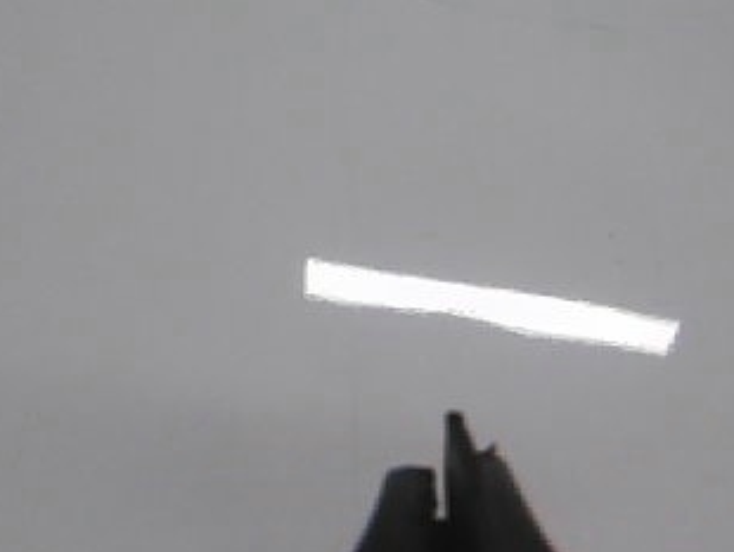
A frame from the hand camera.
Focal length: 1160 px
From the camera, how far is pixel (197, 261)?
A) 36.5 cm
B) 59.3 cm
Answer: A
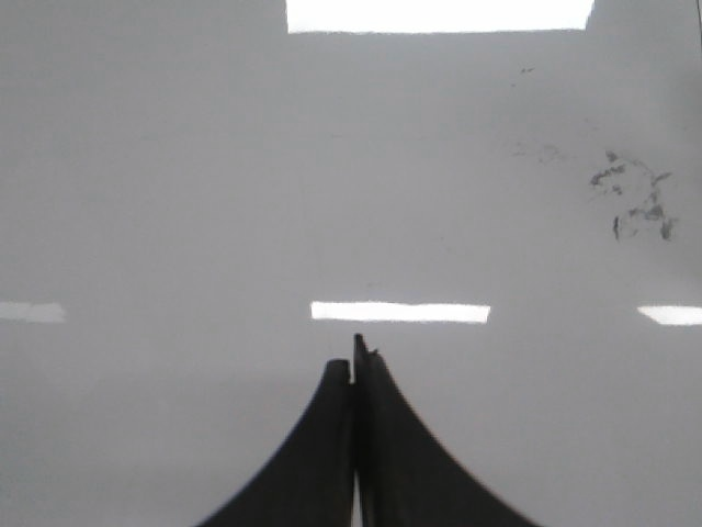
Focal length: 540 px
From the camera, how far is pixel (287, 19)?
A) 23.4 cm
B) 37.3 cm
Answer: B
